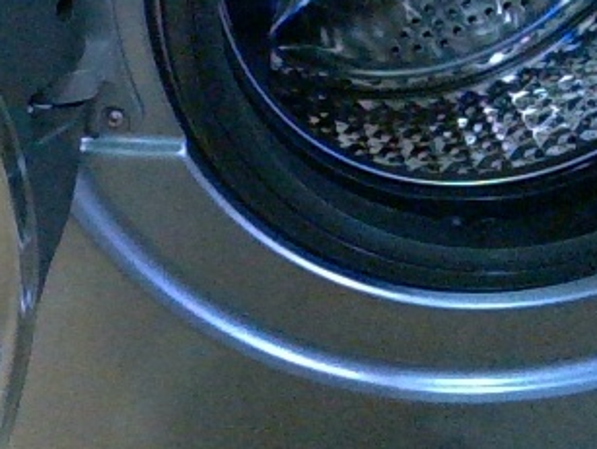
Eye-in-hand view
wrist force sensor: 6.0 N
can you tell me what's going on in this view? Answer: it's a close look at the front of a washing machine with its door open, the door's edge showing on the left. inside the dark seal you can see a shiny metal drum with holes and a bumpy pattern. no laundry is visible in the part of the drum that shows.
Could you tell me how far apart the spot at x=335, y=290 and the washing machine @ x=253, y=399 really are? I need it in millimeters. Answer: ~108 mm
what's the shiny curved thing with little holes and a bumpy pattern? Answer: that's the drum of a washing machine.
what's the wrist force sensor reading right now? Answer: it's reading 6.0 N.
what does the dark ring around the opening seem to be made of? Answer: it looks like rubber.
